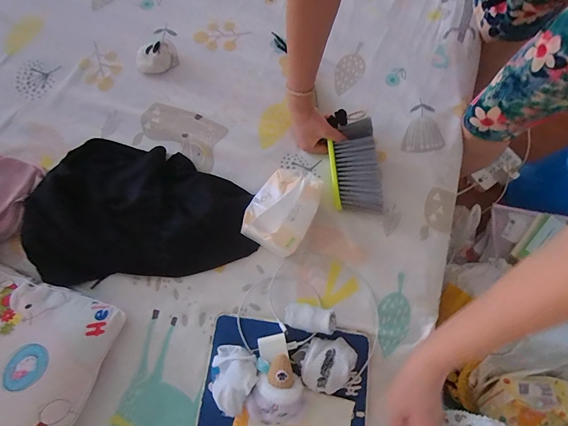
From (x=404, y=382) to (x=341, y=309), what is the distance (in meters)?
0.157

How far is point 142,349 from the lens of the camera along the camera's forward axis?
1.639ft

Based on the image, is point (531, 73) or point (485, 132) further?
point (485, 132)

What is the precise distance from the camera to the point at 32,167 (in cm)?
57.4

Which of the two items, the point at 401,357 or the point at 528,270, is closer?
the point at 528,270

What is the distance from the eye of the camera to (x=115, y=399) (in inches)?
18.46

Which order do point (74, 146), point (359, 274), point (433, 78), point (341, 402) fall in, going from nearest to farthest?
1. point (341, 402)
2. point (359, 274)
3. point (74, 146)
4. point (433, 78)

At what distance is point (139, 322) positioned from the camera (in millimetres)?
503

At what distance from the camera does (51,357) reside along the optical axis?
1.447 ft

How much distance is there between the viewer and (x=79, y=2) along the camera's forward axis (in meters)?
0.684

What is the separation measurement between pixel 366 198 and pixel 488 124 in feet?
0.862

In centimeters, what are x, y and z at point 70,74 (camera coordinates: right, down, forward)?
(-43.8, -28.4, 64.2)

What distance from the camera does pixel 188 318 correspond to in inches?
20.37

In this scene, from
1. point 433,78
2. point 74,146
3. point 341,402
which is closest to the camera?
point 341,402

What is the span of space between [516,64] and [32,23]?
951mm

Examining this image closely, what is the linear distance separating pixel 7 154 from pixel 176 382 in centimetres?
50.4

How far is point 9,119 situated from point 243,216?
19.95 inches

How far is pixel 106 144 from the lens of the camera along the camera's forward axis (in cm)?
59.7

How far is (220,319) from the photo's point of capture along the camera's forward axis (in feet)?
1.657

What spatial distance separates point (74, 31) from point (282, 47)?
1.427 feet

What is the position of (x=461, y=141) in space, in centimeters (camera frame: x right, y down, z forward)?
(35.6, -14.4, 62.9)

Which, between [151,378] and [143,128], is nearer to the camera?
[151,378]

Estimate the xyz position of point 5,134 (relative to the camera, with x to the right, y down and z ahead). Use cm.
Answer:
(-52.2, -14.6, 58.8)
